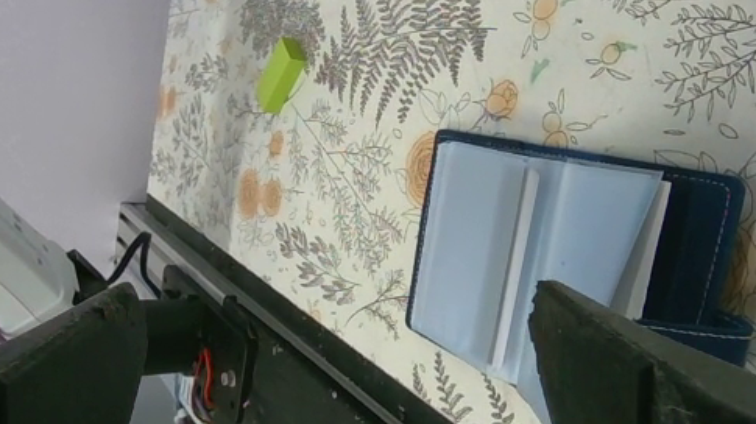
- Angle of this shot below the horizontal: 36°
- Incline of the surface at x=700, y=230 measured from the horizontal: 21°
